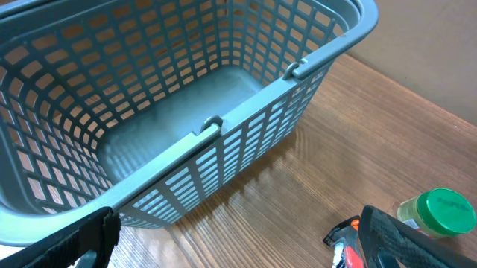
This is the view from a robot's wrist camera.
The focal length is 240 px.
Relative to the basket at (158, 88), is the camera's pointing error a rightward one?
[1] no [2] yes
2
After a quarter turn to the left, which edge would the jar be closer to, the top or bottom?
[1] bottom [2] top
2
